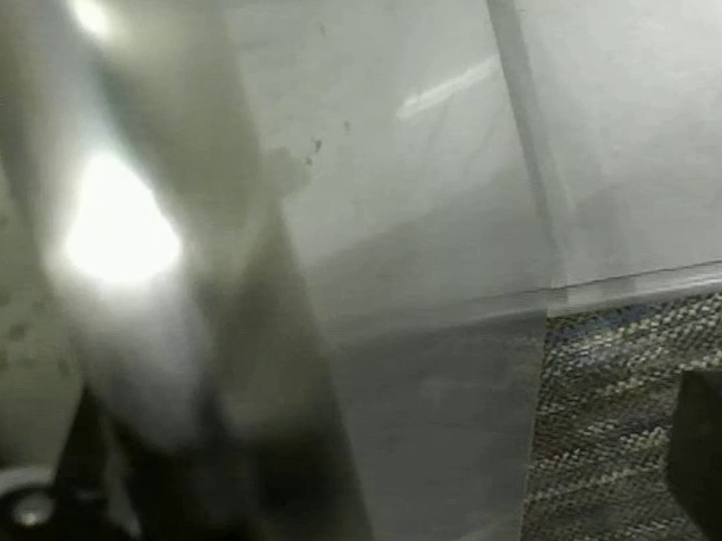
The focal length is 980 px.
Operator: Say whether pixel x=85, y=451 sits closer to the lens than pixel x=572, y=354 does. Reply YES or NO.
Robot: YES
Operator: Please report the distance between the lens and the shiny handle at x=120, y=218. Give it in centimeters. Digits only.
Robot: 10.8
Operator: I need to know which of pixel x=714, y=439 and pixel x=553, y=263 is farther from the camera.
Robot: pixel x=553, y=263
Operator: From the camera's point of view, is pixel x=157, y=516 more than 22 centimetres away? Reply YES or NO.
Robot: NO
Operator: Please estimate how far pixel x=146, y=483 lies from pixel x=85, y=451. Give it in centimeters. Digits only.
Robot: 1.0
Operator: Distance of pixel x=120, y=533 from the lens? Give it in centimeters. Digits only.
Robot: 10.9
